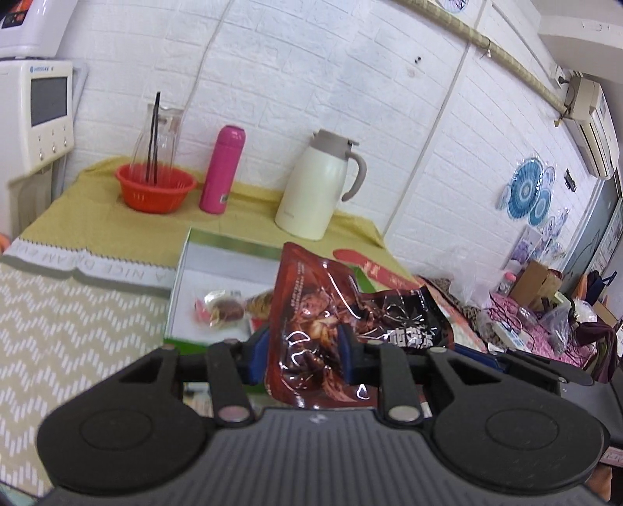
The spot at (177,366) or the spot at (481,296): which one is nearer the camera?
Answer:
the spot at (177,366)
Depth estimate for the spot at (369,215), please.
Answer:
34.5 inches
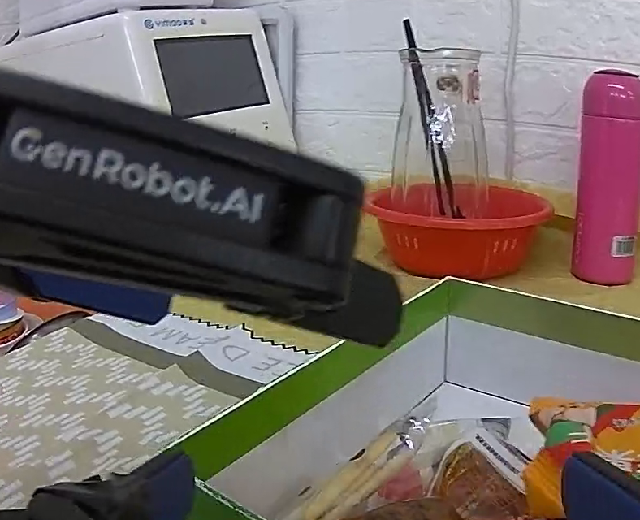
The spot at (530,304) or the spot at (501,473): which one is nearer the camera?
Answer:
the spot at (501,473)
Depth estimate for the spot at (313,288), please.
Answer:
3.3 inches
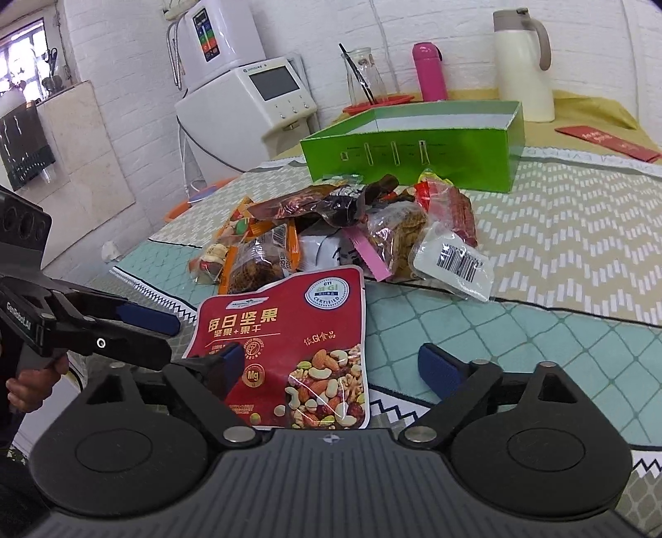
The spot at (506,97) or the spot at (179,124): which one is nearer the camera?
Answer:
the spot at (506,97)
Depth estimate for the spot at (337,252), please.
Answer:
8.9 inches
